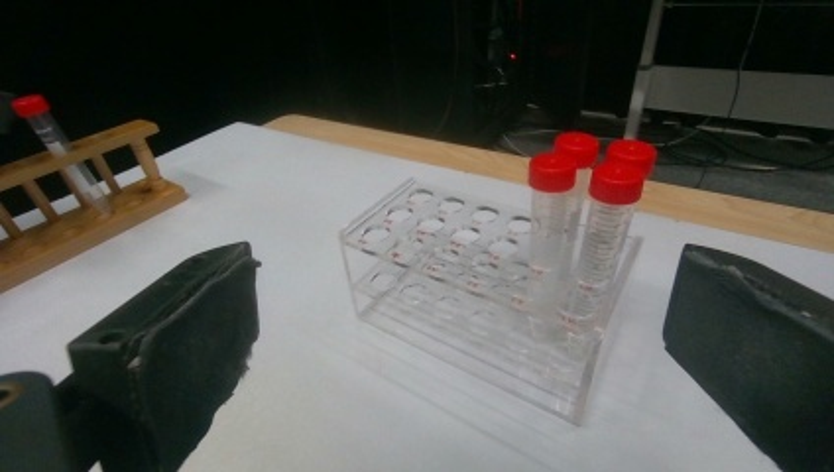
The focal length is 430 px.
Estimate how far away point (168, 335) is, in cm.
6.2
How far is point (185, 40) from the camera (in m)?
1.192
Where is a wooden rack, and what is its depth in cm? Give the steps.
Position in the image: (44, 244)
Opposite edges: (57, 157), (94, 244)
Apparent span = √((94 − 57)² + (244 − 157)²) = 95 px
Actual span ≈ 8.4 cm
Depth = focal length × actual span ÷ apparent span = 430 × 8.4 ÷ 95 = 38.0 cm
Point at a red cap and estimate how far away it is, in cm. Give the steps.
Position in the image: (551, 166)
Opposite edges: (530, 173), (575, 173)
Apparent span = 575 − 530 = 45 px
Actual span ≈ 1.9 cm
Depth = focal length × actual span ÷ apparent span = 430 × 1.9 ÷ 45 = 18.2 cm
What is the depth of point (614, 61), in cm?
188.6
